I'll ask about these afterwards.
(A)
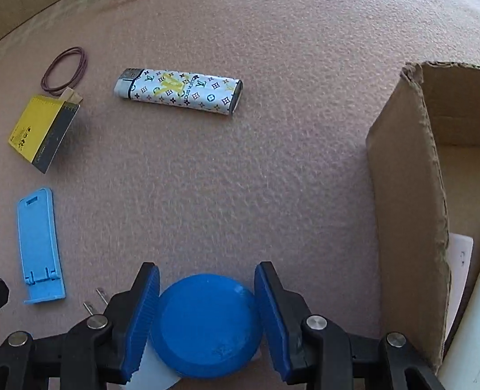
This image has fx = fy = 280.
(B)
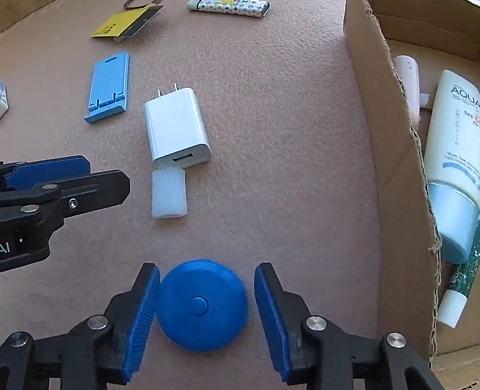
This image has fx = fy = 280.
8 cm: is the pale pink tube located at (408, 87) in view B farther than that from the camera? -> yes
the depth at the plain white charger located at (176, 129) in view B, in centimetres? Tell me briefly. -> Estimated at 15.8 cm.
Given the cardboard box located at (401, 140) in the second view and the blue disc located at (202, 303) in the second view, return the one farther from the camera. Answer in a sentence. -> The blue disc is the more distant one.
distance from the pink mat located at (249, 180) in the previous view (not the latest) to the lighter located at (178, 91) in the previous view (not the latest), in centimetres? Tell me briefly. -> Just about 6.6 cm.
